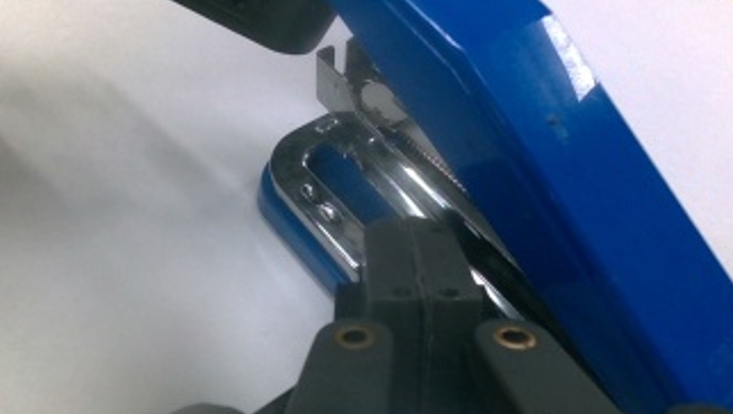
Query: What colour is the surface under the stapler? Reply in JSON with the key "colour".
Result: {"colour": "white"}
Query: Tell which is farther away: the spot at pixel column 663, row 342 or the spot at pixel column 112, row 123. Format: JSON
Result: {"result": "spot at pixel column 112, row 123"}
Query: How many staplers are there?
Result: Just one
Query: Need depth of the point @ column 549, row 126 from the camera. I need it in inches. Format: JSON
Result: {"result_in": 3.1}
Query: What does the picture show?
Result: A dark robotic gripper reaches towards an open blue stapler with a shiny metal base plate, resting on a white surface.
